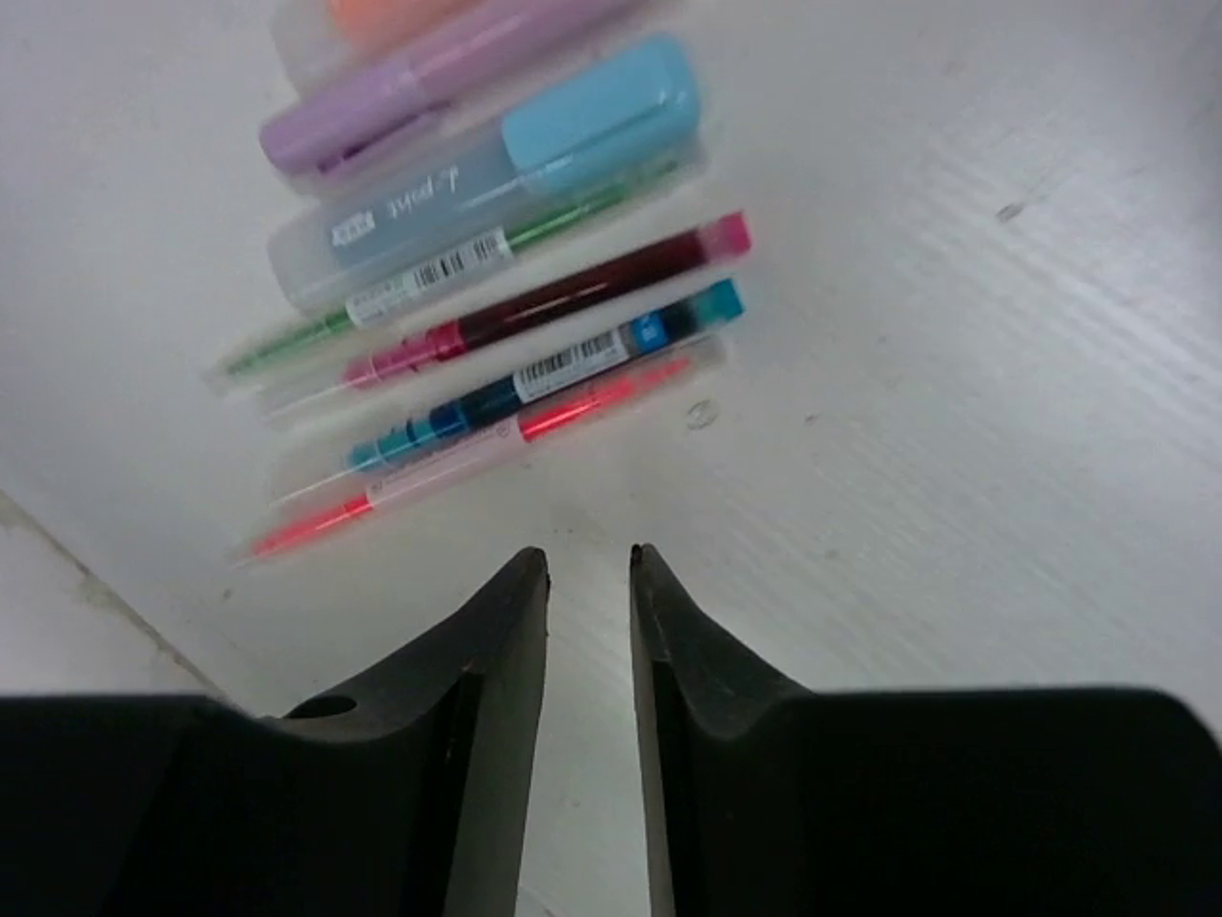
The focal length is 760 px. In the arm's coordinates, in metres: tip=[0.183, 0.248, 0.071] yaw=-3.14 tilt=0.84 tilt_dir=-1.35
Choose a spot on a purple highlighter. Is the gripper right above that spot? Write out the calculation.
Purple highlighter: pixel (392, 100)
Spot straight below the gripper: (636, 528)
Gap right in the image ~ -0.053 m
Gap up in the image ~ 0.103 m
Image right, in the arm's axes = (cos(yaw), sin(yaw)) = (cos(-3.14), sin(-3.14)) = (-1.000, -0.002)
Image up, in the arm's axes = (-sin(yaw), cos(yaw)) = (0.002, -1.000)
Move = gap right * image right + gap up * image up = -0.053 * (-1.000, -0.002) + 0.103 * (0.002, -1.000) = (0.053, -0.103) m
New position = tip + move = (0.183, 0.248) + (0.053, -0.103) = (0.236, 0.145) m
Length of the move = sqrt(0.053**2 + (-0.103)**2) = 0.116 m
Lined up (within 0.02 m)? 0.116 >= 0.02, so no
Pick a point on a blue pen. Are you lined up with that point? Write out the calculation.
Blue pen: pixel (715, 306)
Spot straight below the gripper: (636, 528)
Gap right in the image ~ 0.021 m
Gap up in the image ~ 0.054 m
Image right, in the arm's axes = (cos(yaw), sin(yaw)) = (cos(-3.14), sin(-3.14)) = (-1.000, -0.002)
Image up, in the arm's axes = (-sin(yaw), cos(yaw)) = (0.002, -1.000)
Move = gap right * image right + gap up * image up = 0.021 * (-1.000, -0.002) + 0.054 * (0.002, -1.000) = (-0.021, -0.054) m
New position = tip + move = (0.183, 0.248) + (-0.021, -0.054) = (0.162, 0.194) m
Length of the move = sqrt((-0.021)**2 + (-0.054)**2) = 0.058 m
Lined up (within 0.02 m)? 0.058 >= 0.02, so no
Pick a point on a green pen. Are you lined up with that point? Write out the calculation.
Green pen: pixel (485, 253)
Spot straight below the gripper: (636, 528)
Gap right in the image ~ -0.035 m
Gap up in the image ~ 0.069 m
Image right, in the arm's axes = (cos(yaw), sin(yaw)) = (cos(-3.14), sin(-3.14)) = (-1.000, -0.002)
Image up, in the arm's axes = (-sin(yaw), cos(yaw)) = (0.002, -1.000)
Move = gap right * image right + gap up * image up = -0.035 * (-1.000, -0.002) + 0.069 * (0.002, -1.000) = (0.035, -0.069) m
New position = tip + move = (0.183, 0.248) + (0.035, -0.069) = (0.218, 0.179) m
Length of the move = sqrt(0.035**2 + (-0.069)**2) = 0.077 m
Lined up (within 0.02 m)? 0.077 >= 0.02, so no
